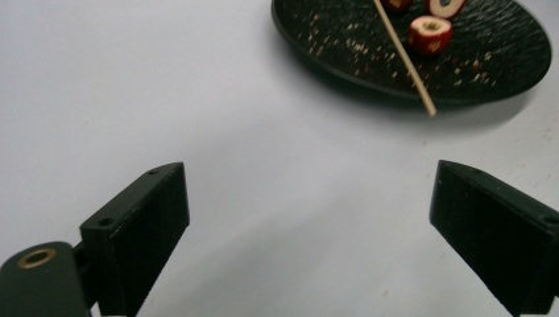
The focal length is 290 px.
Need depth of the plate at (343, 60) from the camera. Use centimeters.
Approximately 19.5 centimeters.
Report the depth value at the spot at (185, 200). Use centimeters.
Approximately 9.4 centimeters.
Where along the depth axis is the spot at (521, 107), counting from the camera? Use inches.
Approximately 7.8 inches.
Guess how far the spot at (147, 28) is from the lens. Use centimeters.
Approximately 23.8 centimeters.
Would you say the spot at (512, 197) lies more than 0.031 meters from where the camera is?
Yes.
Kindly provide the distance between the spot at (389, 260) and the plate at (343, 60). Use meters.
Approximately 0.131 meters.
